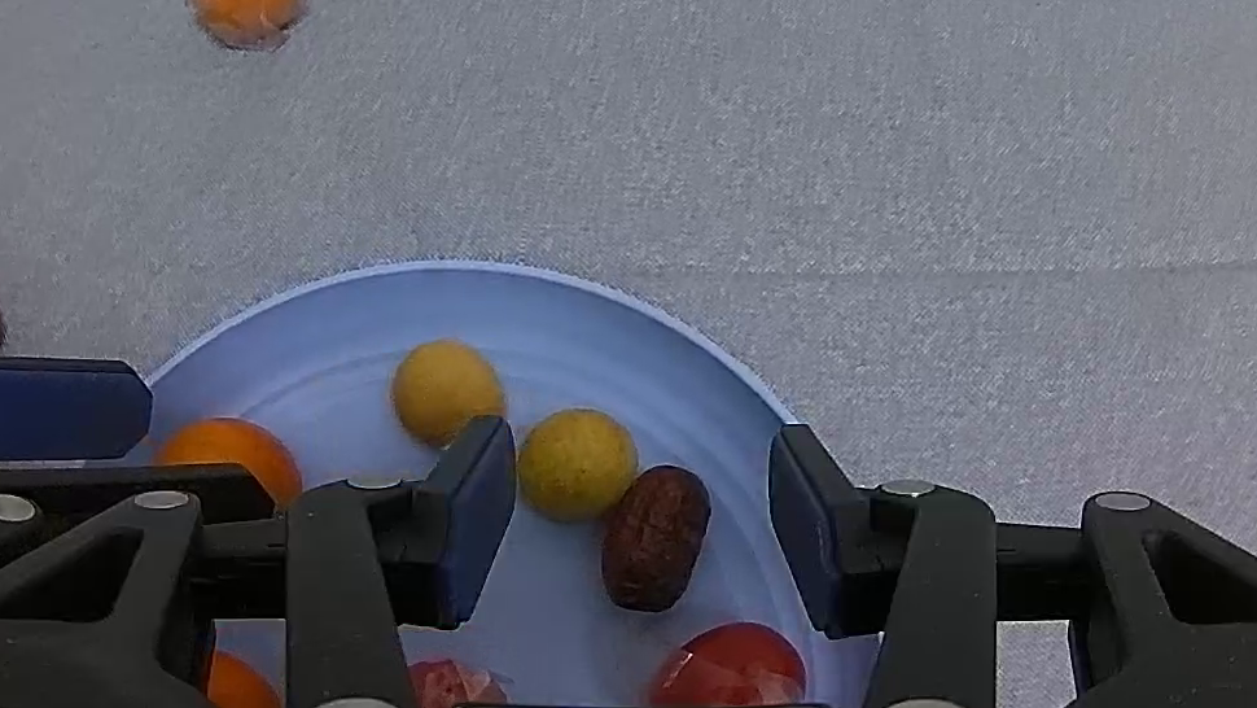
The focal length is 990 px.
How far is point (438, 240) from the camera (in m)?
0.263
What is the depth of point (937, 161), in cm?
26.4
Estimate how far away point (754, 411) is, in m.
0.201
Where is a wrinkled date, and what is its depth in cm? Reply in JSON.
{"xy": [655, 537], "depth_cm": 19.0}
